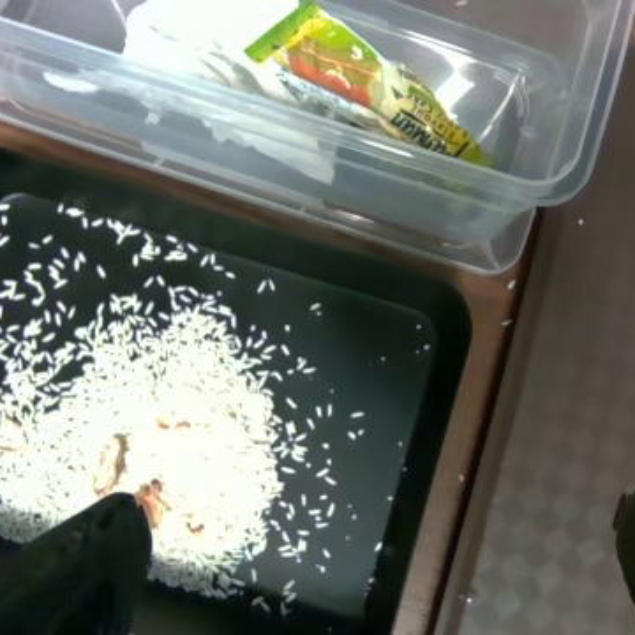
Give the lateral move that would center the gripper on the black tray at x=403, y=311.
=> Around 0.5 in to the right.
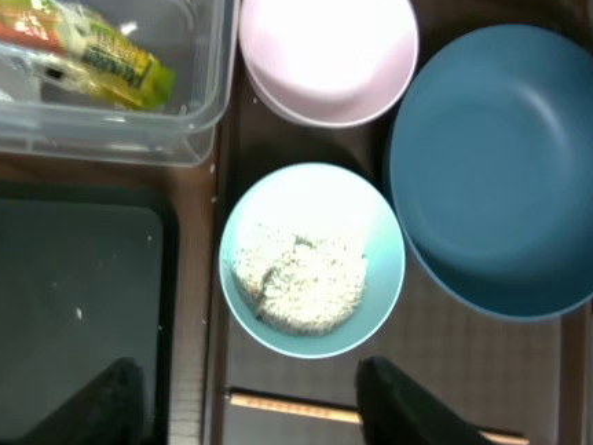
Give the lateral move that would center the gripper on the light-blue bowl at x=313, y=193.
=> Around 1.8 in to the right.
